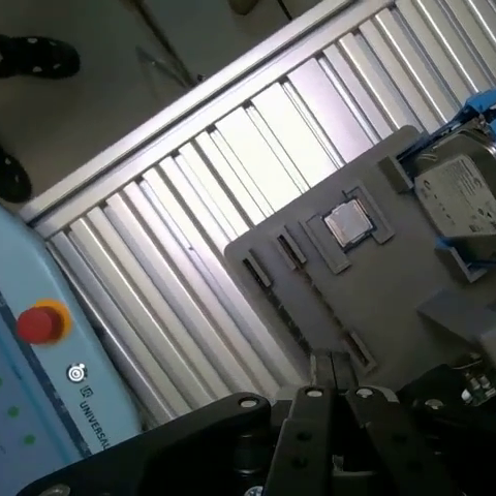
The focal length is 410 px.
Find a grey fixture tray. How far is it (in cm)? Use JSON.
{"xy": [404, 280], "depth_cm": 37.1}
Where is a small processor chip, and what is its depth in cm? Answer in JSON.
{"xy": [344, 223], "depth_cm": 35.5}
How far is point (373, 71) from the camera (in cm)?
36.8
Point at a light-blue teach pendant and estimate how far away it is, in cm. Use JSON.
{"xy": [32, 352], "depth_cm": 34.0}
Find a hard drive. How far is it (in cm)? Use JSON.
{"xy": [476, 202], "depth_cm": 27.1}
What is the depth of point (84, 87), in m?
1.14
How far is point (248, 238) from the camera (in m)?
0.36
